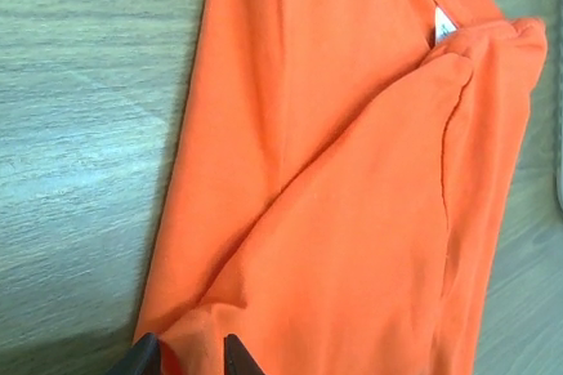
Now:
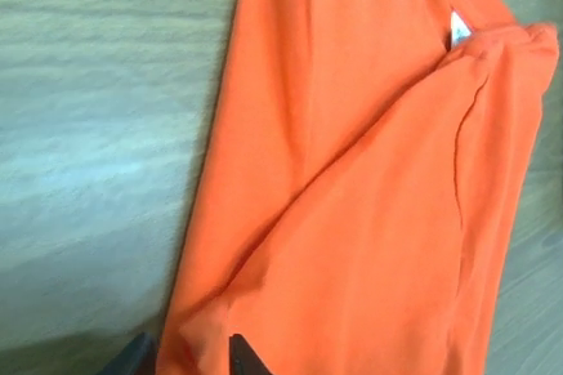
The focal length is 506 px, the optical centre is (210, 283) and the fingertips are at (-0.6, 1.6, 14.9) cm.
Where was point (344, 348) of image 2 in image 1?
[327, 351]
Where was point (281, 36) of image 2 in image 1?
[252, 37]
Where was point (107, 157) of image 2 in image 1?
[67, 168]
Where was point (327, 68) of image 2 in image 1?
[302, 69]
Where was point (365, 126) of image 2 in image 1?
[342, 127]
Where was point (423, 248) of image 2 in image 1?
[406, 250]
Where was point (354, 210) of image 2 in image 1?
[333, 214]
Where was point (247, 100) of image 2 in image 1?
[217, 105]
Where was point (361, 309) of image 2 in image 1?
[342, 314]
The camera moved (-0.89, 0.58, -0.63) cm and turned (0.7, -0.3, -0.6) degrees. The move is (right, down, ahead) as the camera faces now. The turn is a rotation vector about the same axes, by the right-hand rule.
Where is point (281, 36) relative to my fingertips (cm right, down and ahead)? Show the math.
Same point in image 1: (252, 37)
Lens distortion: small
Without the rotation = (252, 37) rotated by (-0.7, 0.3, 0.6) degrees = (257, 45)
Shift in x = 257 - 281 = -24 px
Pixels from centre = 257 - 210 = 47 px
Depth = (focal length · move right - pixels from centre · move ahead) / shift = (506 · (-0.89) - 47 · (-0.63)) / (-24) = (-450.34 - (-29.61)) / (-24) = -420.73 / (-24) = 17.5 cm
Right of the camera = (x - centre x) · depth / focal length = (281 - 210) · 17.5 / 506 = 2.5 cm
Down from the camera = (y - centre y) · depth / focal length = (36 - 283) · 17.5 / 506 = -8.5 cm
From the fingertips = (right, down, depth) - fingertips = (2.5, -8.5, 17.5) - (-0.6, 1.6, 14.9) = (3.1, -10.1, 2.6) cm
If I closed now, would that point be between the fingertips? no
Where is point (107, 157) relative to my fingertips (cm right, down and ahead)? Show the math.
Same point in image 1: (67, 168)
Lens distortion: small
Without the rotation = (67, 168) rotated by (-0.7, 0.3, 0.6) degrees = (71, 173)
Shift in x = 71 - 107 = -36 px
Pixels from centre = 71 - 210 = -139 px
Depth = (focal length · move right - pixels from centre · move ahead) / shift = (506 · (-0.89) - (-139) · (-0.63)) / (-36) = (-450.34 - 87.57) / (-36) = -537.91 / (-36) = 14.9 cm
Right of the camera = (x - centre x) · depth / focal length = (107 - 210) · 14.9 / 506 = -3.0 cm
Down from the camera = (y - centre y) · depth / focal length = (157 - 283) · 14.9 / 506 = -3.7 cm
From the fingertips = (right, down, depth) - fingertips = (-3.0, -3.7, 14.9) - (-0.6, 1.6, 14.9) = (-2.4, -5.3, 0.0) cm
If I closed now, would that point be between the fingertips? no
